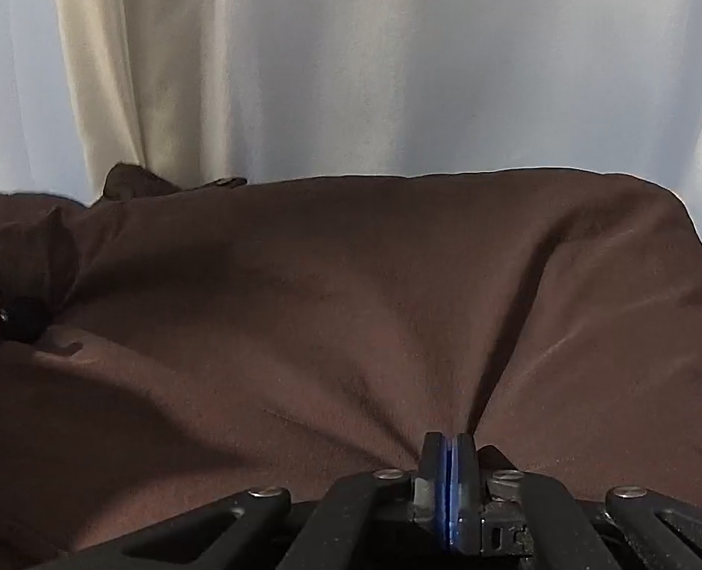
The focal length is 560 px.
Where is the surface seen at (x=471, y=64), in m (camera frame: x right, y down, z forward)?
(0.078, -0.157, 0.361)

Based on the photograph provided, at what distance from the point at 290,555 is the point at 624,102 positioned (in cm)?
38.8

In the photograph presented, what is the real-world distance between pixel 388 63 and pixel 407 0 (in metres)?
0.049

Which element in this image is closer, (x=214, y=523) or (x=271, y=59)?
(x=214, y=523)

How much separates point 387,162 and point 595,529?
36.1 centimetres

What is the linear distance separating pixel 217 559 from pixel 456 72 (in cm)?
36.3

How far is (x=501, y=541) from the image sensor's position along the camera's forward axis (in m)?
0.087

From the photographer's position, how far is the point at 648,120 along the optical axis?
0.353 m

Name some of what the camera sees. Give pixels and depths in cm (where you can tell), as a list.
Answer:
- curtain (442,38): 35.5 cm
- brown garment (367,322)

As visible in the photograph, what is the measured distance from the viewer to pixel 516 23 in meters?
0.341

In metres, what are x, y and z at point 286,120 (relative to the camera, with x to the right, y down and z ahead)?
(-0.052, -0.124, 0.404)

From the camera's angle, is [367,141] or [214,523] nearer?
[214,523]

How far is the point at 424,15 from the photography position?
349mm

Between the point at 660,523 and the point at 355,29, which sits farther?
the point at 355,29

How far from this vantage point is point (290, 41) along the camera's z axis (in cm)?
37.3

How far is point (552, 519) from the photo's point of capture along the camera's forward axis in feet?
0.247

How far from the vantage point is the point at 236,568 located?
6.8 cm

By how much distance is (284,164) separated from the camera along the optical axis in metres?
0.424
